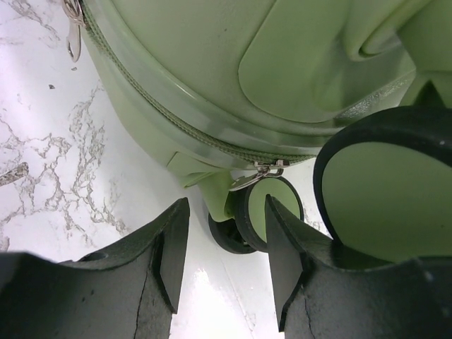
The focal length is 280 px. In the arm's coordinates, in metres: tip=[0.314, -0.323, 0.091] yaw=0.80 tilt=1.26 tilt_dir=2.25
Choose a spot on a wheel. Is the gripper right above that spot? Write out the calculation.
Wheel: pixel (250, 207)
Going straight down, the gripper lands at: (227, 205)
Offset right in the image ≈ 0.023 m
Offset up in the image ≈ 0.005 m
Image right, in the arm's axes = (cos(yaw), sin(yaw)) = (cos(0.80), sin(0.80)) = (0.697, 0.717)
Image up, in the arm's axes = (-sin(yaw), cos(yaw)) = (-0.717, 0.697)
Move = offset right × image right + offset up × image up = 0.023 × (0.697, 0.717) + 0.005 × (-0.717, 0.697) = (0.012, 0.020) m
Target = tip + move = (0.314, -0.323) + (0.012, 0.020) = (0.326, -0.303) m
Length of the move = √(0.012² + 0.020²) = 0.023 m
Lined up (within 0.02 m)? 0.023 ≥ 0.02, so no
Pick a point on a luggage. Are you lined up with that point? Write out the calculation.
Luggage: pixel (222, 86)
Going straight down, the gripper lands at: (227, 205)
Offset right in the image ≈ -0.029 m
Offset up in the image ≈ 0.019 m
Image right, in the arm's axes = (cos(yaw), sin(yaw)) = (cos(0.80), sin(0.80)) = (0.697, 0.717)
Image up, in the arm's axes = (-sin(yaw), cos(yaw)) = (-0.717, 0.697)
Move = offset right × image right + offset up × image up = -0.029 × (0.697, 0.717) + 0.019 × (-0.717, 0.697) = (-0.034, -0.008) m
Target = tip + move = (0.314, -0.323) + (-0.034, -0.008) = (0.280, -0.331) m
Length of the move = √((-0.034)² + (-0.008)²) = 0.035 m
Lined up (within 0.02 m)? 0.035 ≥ 0.02, so no
